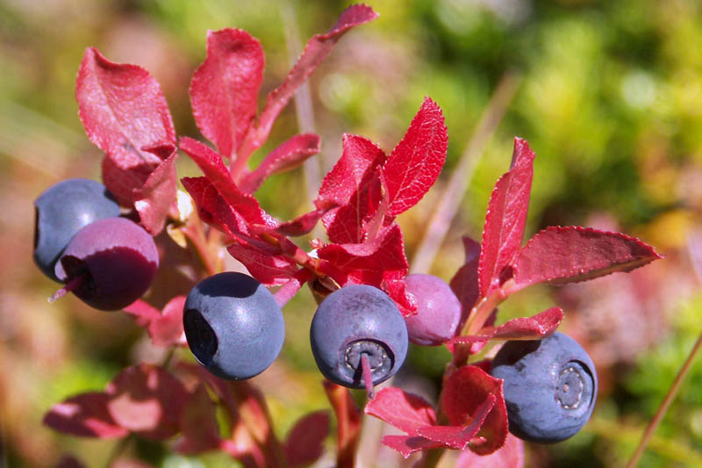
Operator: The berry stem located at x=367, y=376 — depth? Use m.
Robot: 0.074 m
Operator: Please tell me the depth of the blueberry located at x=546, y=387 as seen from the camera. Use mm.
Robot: 80 mm
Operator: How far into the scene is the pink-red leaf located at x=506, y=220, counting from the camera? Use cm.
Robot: 8.2 cm
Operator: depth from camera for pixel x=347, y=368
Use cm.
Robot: 7.6 cm
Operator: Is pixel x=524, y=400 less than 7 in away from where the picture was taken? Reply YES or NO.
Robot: YES
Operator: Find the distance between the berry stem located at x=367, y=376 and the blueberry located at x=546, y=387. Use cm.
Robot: 1.5 cm
